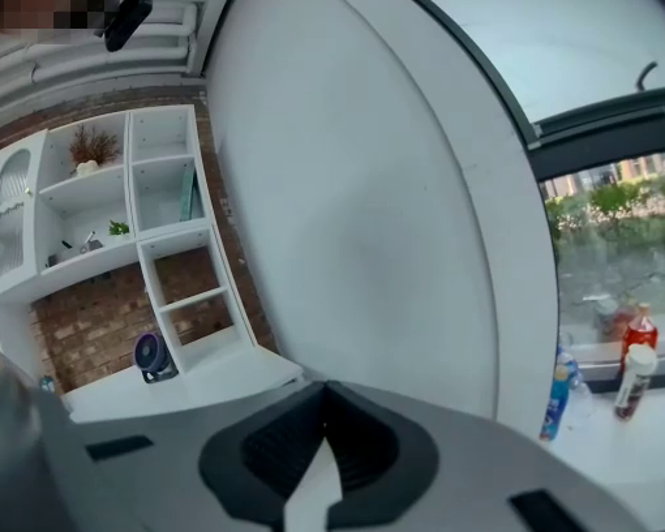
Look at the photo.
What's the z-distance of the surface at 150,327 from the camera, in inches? About 26.5 in.
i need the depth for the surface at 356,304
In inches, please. About 19.2 in.
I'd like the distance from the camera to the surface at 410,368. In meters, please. About 0.406 m.
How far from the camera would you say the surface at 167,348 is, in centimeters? About 56.0 cm.
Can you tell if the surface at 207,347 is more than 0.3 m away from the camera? Yes.
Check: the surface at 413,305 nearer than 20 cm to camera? No.
